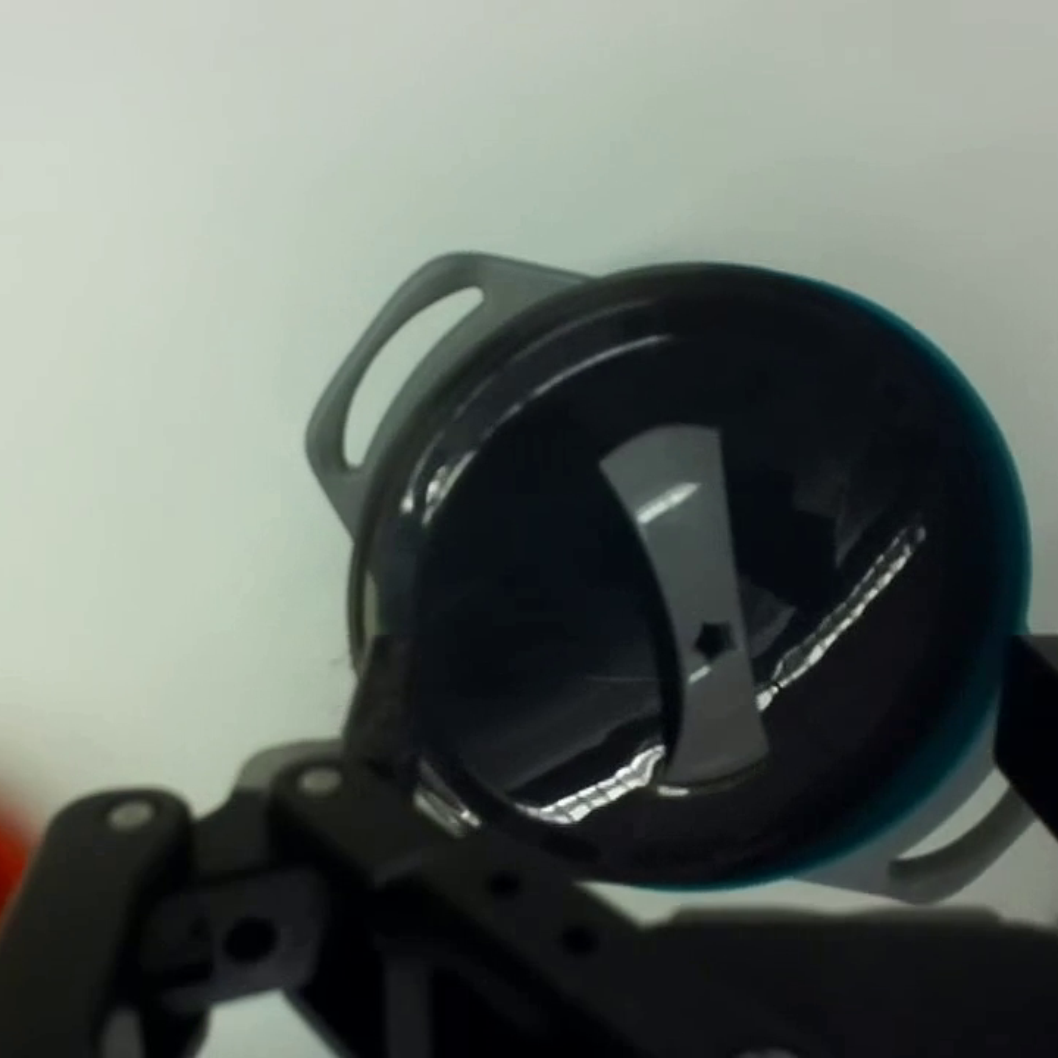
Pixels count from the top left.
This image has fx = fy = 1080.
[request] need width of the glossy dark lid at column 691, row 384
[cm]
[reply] To fit around the glossy dark lid at column 691, row 384, the fingers should spread 10.9 centimeters.
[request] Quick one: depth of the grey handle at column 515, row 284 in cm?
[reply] The camera is separated from the grey handle at column 515, row 284 by 17.3 centimeters.
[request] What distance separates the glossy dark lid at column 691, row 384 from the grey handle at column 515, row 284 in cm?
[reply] The actual distance between the glossy dark lid at column 691, row 384 and the grey handle at column 515, row 284 is close to 3.2 centimeters.
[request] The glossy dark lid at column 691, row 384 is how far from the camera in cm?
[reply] The range from the camera to the glossy dark lid at column 691, row 384 is 17.1 centimeters.
